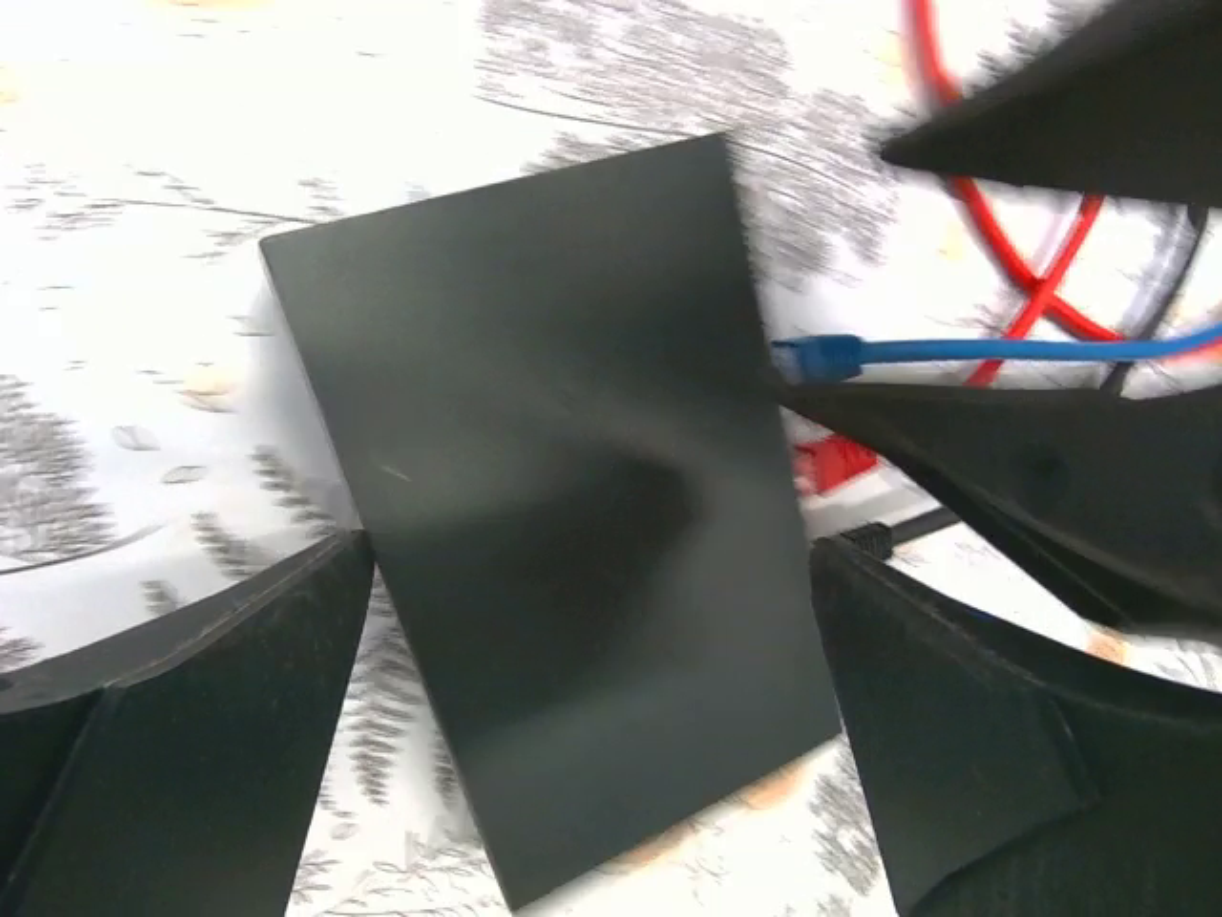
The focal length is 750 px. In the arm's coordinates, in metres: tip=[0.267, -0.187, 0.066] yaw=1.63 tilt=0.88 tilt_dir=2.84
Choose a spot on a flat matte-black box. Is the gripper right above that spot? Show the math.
Flat matte-black box: pixel (554, 554)
Going straight down, the gripper lands at: (561, 543)
Gap right in the picture: about -0.001 m
Gap up in the picture: about -0.003 m
Picture right, in the arm's axes = (cos(yaw), sin(yaw)) = (cos(1.63), sin(1.63)) = (-0.059, 0.998)
Picture up, in the arm's axes = (-sin(yaw), cos(yaw)) = (-0.998, -0.059)
Move = gap right * picture right + gap up * picture up = -0.001 * (-0.059, 0.998) + (-0.003) * (-0.998, -0.059) = (0.003, -0.001) m
Target = tip + move = (0.267, -0.187) + (0.003, -0.001) = (0.270, -0.188) m
Length of the move = sqrt(0.003^2 + (-0.001)^2) = 0.003 m
Lined up (within 0.02 m)? 0.003 < 0.02, so yes
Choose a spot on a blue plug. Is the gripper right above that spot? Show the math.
Blue plug: pixel (821, 358)
Going straight down, the gripper lands at: (561, 543)
Gap right in the picture: about 0.070 m
Gap up in the picture: about 0.042 m
Picture right, in the arm's axes = (cos(yaw), sin(yaw)) = (cos(1.63), sin(1.63)) = (-0.059, 0.998)
Picture up, in the arm's axes = (-sin(yaw), cos(yaw)) = (-0.998, -0.059)
Move = gap right * picture right + gap up * picture up = 0.070 * (-0.059, 0.998) + 0.042 * (-0.998, -0.059) = (-0.046, 0.067) m
Target = tip + move = (0.267, -0.187) + (-0.046, 0.067) = (0.221, -0.120) m
Length of the move = sqrt((-0.046)^2 + 0.067^2) = 0.081 m
Lined up (within 0.02 m)? 0.081 >= 0.02, so no
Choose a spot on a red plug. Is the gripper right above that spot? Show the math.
Red plug: pixel (825, 459)
Going straight down, the gripper lands at: (561, 543)
Gap right in the picture: about 0.083 m
Gap up in the picture: about 0.015 m
Picture right, in the arm's axes = (cos(yaw), sin(yaw)) = (cos(1.63), sin(1.63)) = (-0.059, 0.998)
Picture up, in the arm's axes = (-sin(yaw), cos(yaw)) = (-0.998, -0.059)
Move = gap right * picture right + gap up * picture up = 0.083 * (-0.059, 0.998) + 0.015 * (-0.998, -0.059) = (-0.020, 0.082) m
Target = tip + move = (0.267, -0.187) + (-0.020, 0.082) = (0.247, -0.105) m
Length of the move = sqrt((-0.020)^2 + 0.082^2) = 0.084 m
Lined up (within 0.02 m)? 0.084 >= 0.02, so no
